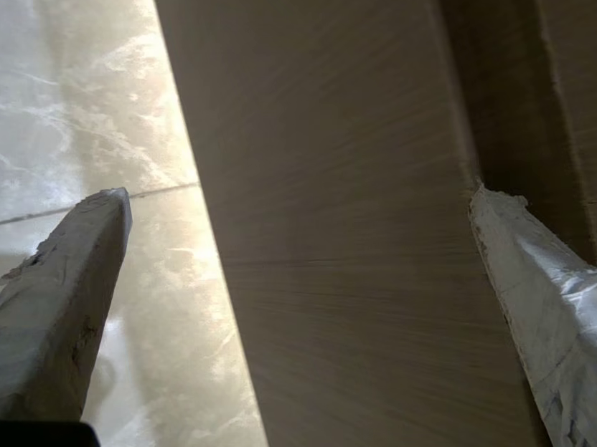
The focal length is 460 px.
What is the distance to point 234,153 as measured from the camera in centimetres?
30.7

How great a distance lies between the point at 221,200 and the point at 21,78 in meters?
0.34

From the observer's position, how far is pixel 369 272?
0.695 feet

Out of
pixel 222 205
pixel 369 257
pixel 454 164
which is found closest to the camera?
pixel 454 164

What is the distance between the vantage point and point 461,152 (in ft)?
0.52

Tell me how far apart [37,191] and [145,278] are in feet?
0.52

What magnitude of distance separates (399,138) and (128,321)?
458 mm

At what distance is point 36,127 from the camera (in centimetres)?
51.0

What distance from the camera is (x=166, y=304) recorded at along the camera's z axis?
563 millimetres

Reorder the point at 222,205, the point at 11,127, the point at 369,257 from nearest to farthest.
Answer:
the point at 369,257 < the point at 222,205 < the point at 11,127

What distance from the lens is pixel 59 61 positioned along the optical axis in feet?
1.74

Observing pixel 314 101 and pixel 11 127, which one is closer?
pixel 314 101

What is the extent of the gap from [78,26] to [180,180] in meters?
0.22

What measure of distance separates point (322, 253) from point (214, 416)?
1.397ft

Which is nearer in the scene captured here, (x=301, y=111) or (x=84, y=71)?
(x=301, y=111)

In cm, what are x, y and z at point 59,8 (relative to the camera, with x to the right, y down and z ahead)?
(-28.9, -25.9, 53.6)

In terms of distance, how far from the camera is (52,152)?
1.689ft

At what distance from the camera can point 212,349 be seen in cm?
58.6

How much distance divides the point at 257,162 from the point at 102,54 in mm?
390

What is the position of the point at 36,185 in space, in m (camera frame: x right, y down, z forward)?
(-0.299, -0.044, 0.503)

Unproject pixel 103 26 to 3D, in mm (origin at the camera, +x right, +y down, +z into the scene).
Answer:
(-244, -246, 560)

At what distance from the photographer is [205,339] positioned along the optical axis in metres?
0.58
